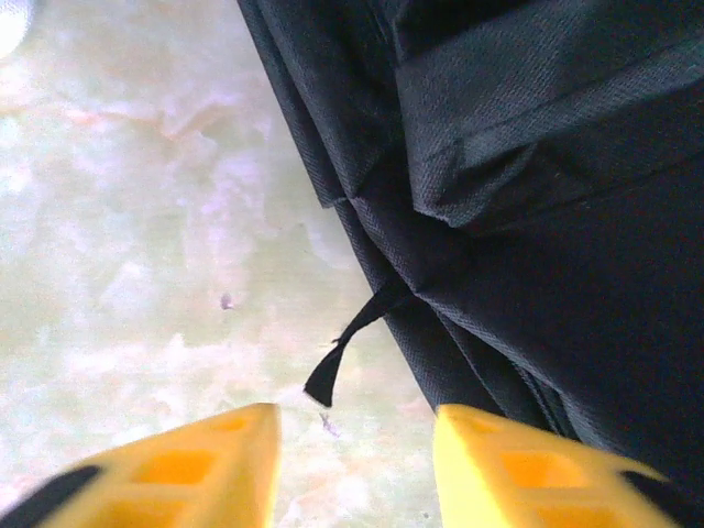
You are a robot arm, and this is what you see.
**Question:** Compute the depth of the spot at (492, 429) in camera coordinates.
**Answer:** The depth is 78 mm.

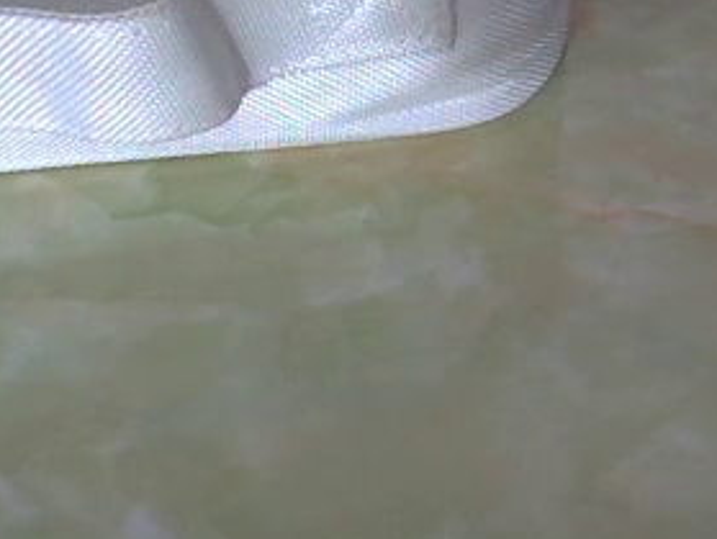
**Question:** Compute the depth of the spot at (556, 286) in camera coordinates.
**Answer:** The depth is 220 mm.

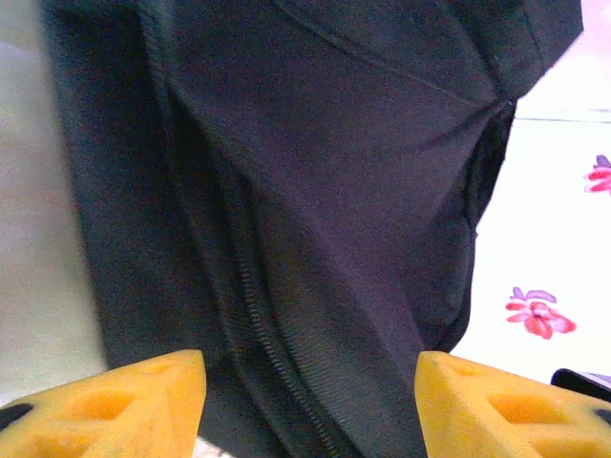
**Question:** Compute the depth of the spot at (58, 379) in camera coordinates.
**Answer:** The depth is 105 mm.

